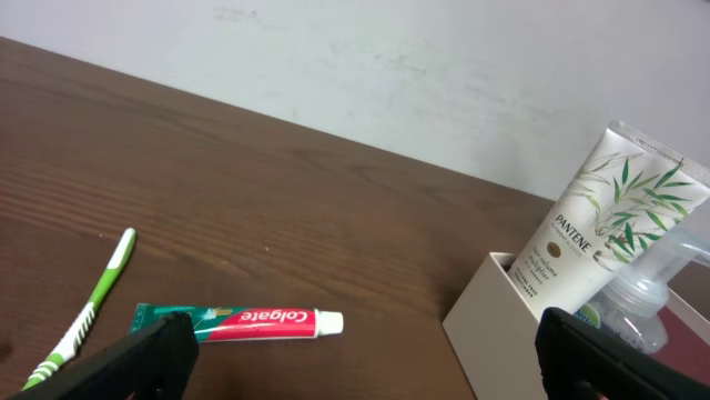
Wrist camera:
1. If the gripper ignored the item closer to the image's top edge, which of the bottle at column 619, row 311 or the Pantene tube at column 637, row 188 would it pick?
the bottle
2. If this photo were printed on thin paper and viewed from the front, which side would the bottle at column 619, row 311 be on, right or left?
right
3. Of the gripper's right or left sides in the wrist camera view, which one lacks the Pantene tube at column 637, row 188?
left
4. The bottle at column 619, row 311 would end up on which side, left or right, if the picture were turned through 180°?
left
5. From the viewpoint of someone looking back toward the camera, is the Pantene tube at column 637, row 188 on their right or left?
left
